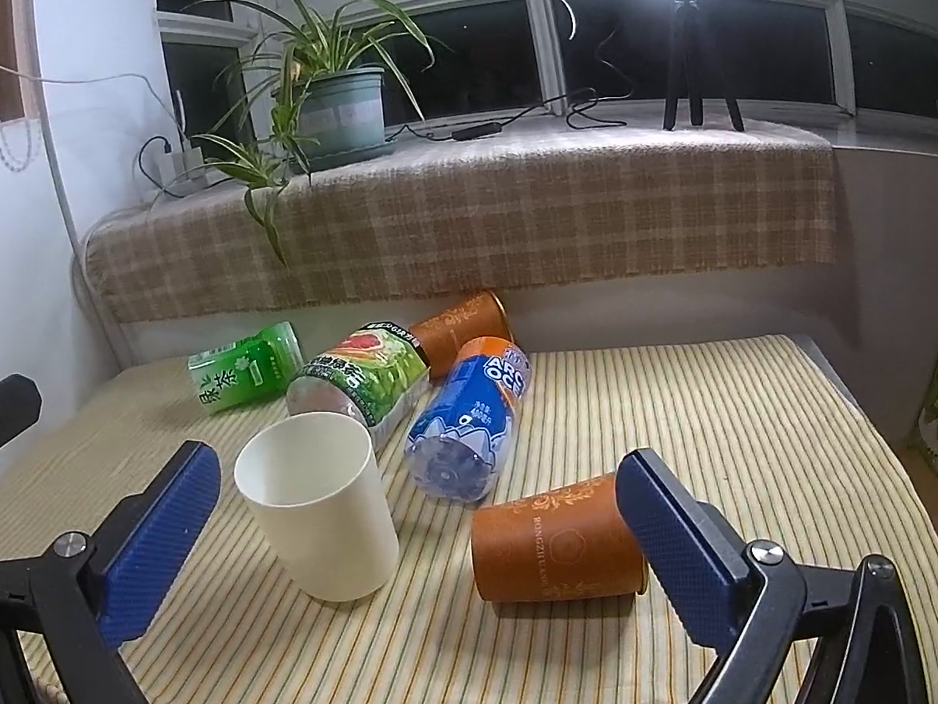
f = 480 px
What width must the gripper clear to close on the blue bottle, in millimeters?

64

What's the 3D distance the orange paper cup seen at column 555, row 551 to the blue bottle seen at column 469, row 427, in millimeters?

106

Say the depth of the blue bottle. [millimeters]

293

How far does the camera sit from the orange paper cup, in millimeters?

202

